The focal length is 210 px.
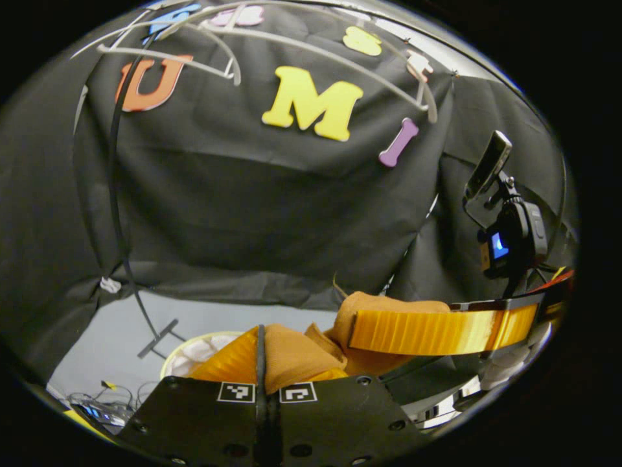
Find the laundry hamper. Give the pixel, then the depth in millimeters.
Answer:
(193,350), 446 millimeters

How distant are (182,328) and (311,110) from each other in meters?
1.31

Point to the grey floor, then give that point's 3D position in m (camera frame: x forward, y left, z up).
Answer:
[128,324], at (0.703, 0.963, -0.575)

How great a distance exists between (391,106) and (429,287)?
0.93 metres

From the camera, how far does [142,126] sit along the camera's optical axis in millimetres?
451

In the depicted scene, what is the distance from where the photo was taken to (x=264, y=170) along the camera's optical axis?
713mm

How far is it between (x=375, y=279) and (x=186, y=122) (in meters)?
1.27

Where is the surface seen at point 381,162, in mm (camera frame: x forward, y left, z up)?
(814, -310, 338)

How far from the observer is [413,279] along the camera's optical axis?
96.1cm

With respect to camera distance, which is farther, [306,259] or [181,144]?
[306,259]

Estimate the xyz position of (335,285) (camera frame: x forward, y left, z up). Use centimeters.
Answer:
(124.2, -15.9, -35.2)

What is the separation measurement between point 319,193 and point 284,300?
2.437 ft

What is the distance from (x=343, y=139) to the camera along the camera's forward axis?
0.72m

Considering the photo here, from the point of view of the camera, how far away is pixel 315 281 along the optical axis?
121.3 centimetres

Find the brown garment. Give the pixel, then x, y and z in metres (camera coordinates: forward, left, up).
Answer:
(297, 353), at (0.093, 0.004, -0.071)

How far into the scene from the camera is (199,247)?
86.3 cm

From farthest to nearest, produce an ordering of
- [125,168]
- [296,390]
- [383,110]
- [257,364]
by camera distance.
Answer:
[383,110], [125,168], [257,364], [296,390]

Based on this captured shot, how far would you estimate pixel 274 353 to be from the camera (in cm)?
9.2

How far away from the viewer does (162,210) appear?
68.6 centimetres

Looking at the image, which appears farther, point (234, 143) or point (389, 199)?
point (389, 199)
